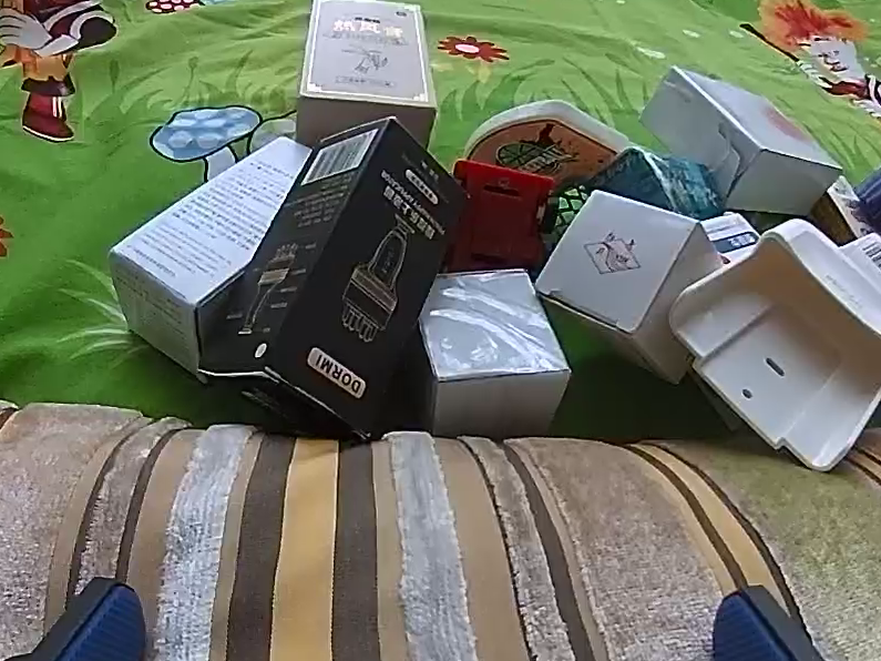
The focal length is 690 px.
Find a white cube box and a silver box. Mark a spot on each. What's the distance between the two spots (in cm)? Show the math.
White cube box: at (624, 276), depth ≈ 18.8 cm
Silver box: at (491, 354), depth ≈ 19.2 cm
Gap in the image plane ≈ 4.4 cm
Depth gap = 19.2 - 18.8 = 0.4 cm
Total distance = √(gap in the image plane² + depth gap²) = √(4.4² + 0.4²) = 4.4 cm
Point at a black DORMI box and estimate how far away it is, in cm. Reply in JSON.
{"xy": [330, 276], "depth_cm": 17.1}
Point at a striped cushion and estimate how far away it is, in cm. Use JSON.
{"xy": [419, 620], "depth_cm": 10.5}
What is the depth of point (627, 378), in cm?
21.8
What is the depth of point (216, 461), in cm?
14.0
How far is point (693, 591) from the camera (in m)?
0.11
